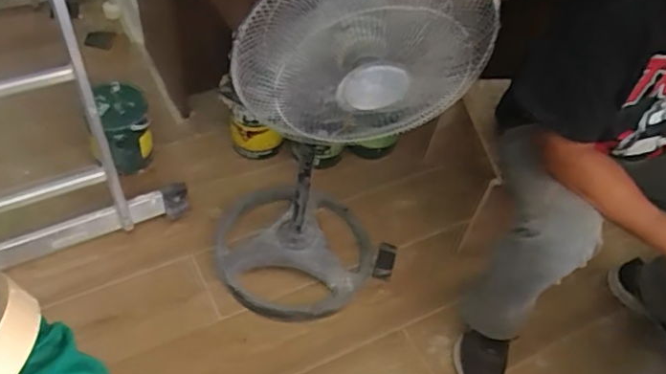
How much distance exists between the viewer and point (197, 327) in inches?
54.12

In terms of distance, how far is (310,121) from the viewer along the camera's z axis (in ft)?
3.138

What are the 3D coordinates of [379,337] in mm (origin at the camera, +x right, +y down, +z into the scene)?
(111, 364, 1434)

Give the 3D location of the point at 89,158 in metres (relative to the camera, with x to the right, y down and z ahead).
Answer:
(-0.711, -0.084, 1.701)

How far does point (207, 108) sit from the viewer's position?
1.828m

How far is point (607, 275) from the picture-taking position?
5.126ft

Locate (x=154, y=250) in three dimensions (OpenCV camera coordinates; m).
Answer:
(-0.467, 0.165, 1.526)

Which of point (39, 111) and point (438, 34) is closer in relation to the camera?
point (438, 34)

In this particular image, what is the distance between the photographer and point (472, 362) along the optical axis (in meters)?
1.359

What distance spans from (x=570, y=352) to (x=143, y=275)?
1.078 m

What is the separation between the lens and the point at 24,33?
206.3 cm

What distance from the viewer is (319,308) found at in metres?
1.414

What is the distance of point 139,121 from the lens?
1554 mm

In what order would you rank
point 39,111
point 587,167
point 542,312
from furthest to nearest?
point 39,111
point 542,312
point 587,167

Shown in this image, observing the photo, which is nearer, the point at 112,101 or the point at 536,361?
the point at 536,361

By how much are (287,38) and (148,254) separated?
34.32 inches

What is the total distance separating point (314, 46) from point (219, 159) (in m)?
0.915

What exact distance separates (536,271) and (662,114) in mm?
379

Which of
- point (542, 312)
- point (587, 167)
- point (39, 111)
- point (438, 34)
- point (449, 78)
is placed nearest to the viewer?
point (438, 34)

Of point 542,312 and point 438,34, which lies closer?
point 438,34

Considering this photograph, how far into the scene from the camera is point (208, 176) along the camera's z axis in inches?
67.12

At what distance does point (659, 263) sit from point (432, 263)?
1.803 feet

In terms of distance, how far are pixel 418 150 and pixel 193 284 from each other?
754mm
